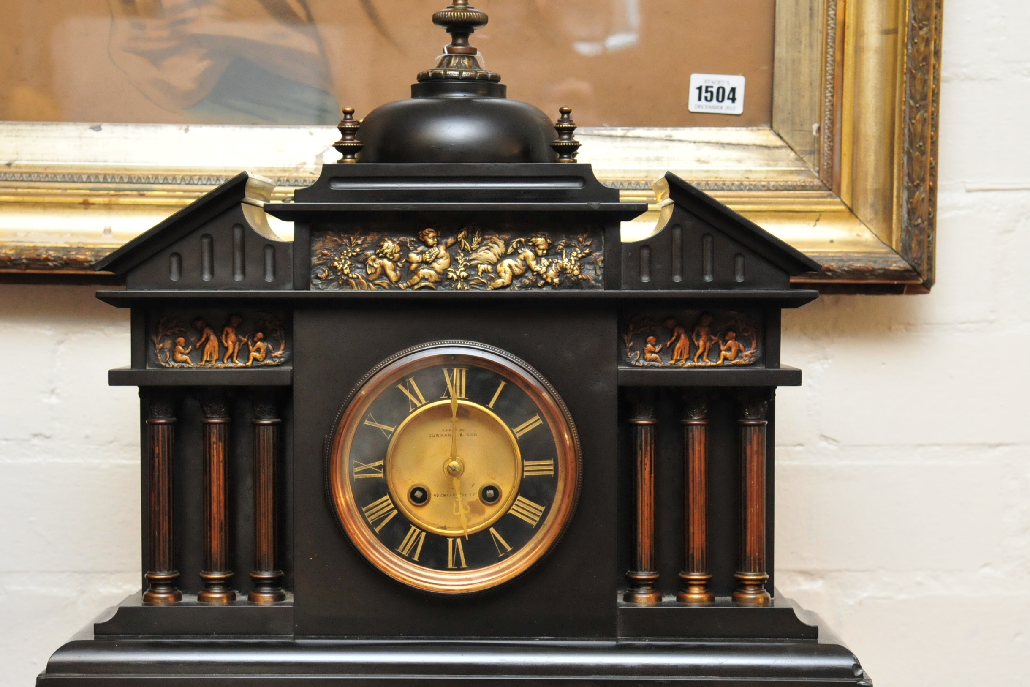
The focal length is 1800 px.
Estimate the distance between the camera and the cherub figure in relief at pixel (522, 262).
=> Around 1.065 m.
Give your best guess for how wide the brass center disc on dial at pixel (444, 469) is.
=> Around 0.081 m.
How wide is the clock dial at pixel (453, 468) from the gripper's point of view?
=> Around 0.149 m.
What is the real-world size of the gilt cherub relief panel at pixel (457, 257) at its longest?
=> Around 0.173 m.
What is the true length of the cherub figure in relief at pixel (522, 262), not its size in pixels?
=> Around 0.046 m.
